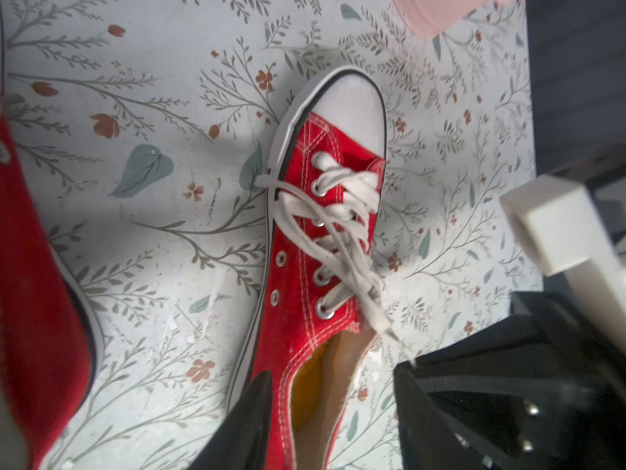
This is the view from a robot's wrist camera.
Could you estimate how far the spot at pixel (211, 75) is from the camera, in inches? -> 6.6 in from the camera.
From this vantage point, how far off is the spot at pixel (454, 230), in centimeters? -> 30.4 cm or so.
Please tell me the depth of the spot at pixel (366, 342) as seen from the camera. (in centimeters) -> That's 14.2 cm.
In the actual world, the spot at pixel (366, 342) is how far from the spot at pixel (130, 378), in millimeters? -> Around 129 mm.
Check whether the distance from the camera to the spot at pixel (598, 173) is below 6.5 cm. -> No.
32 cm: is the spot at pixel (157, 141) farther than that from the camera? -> No.
